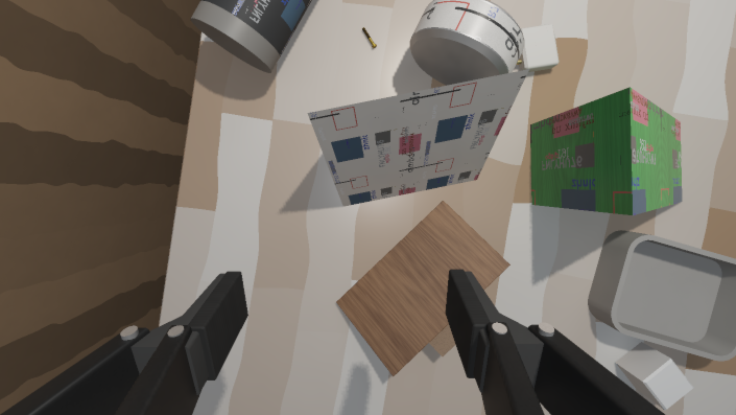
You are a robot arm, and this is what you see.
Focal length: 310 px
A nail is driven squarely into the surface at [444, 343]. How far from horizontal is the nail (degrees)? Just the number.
90
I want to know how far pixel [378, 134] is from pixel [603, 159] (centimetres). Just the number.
15
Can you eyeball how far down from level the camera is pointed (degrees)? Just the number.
86
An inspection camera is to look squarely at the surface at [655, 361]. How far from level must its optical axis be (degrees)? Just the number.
0
